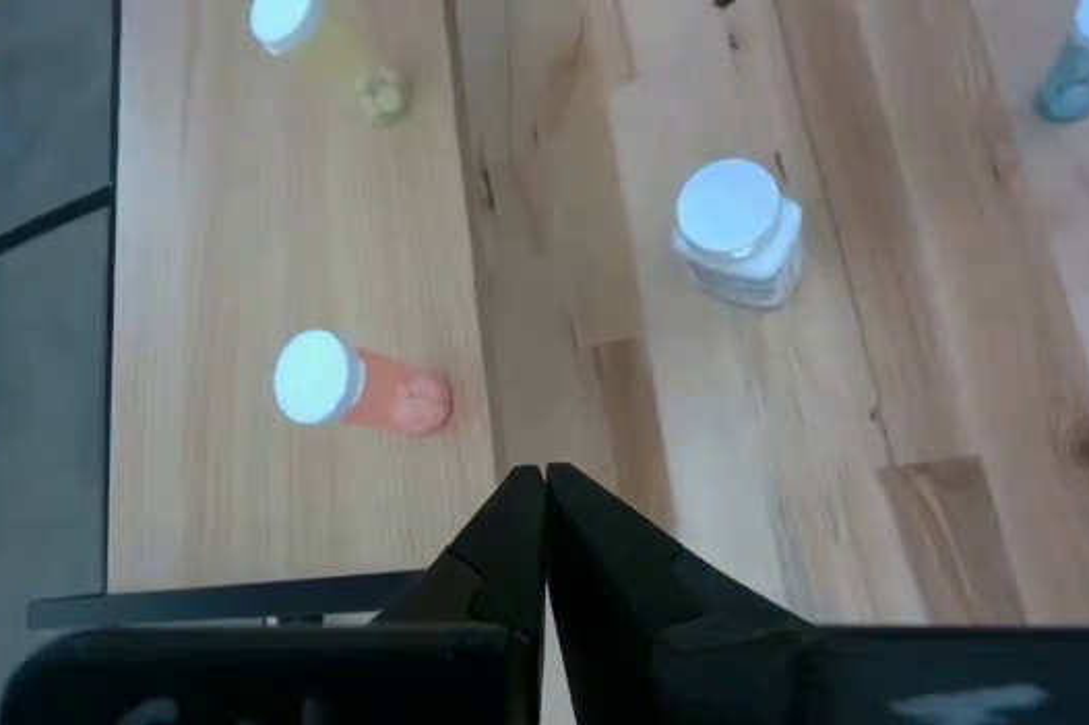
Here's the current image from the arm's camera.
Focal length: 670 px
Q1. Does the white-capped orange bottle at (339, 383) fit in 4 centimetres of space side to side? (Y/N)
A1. Y.

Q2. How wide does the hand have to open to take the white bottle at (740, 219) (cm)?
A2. 5.2

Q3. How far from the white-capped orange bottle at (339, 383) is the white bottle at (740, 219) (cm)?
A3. 17.5

